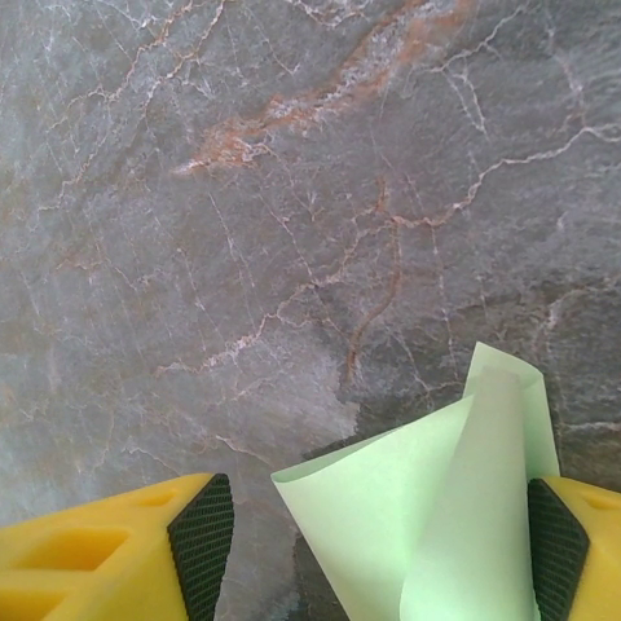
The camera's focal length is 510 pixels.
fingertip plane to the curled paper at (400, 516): 1.2 cm
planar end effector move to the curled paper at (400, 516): 0.5 cm to the right; 1.9 cm down
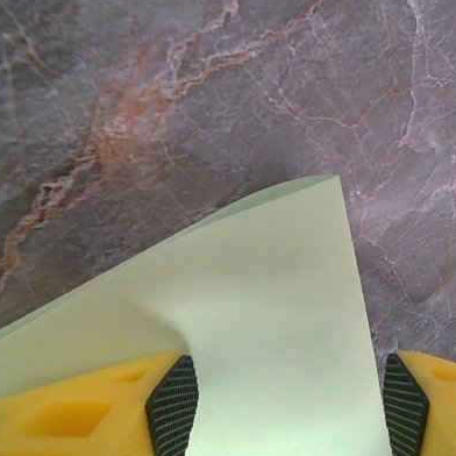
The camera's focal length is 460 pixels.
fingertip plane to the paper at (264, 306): 0.8 cm
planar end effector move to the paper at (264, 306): 0.5 cm to the left; 1.0 cm up
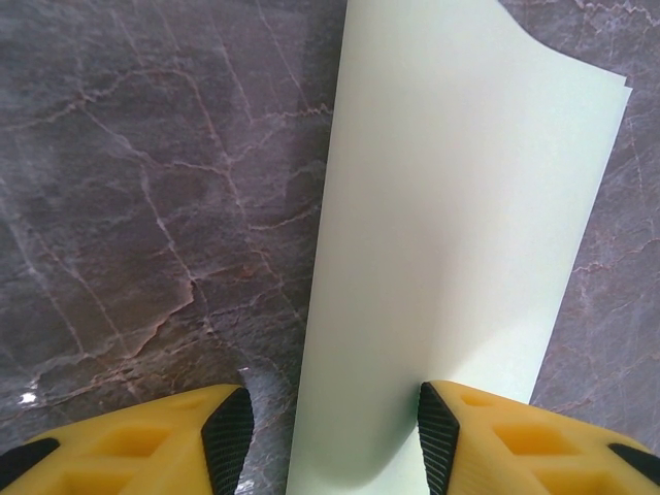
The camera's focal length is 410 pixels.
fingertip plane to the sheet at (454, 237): 2.0 cm
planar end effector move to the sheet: 3.0 cm to the right; 3.2 cm up
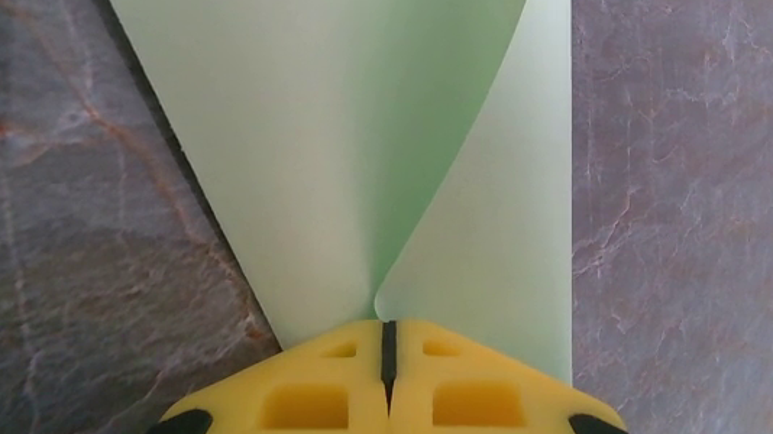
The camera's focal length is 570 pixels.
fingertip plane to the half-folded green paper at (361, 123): 1.1 cm
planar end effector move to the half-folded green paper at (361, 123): 0.4 cm to the left; 3.6 cm up
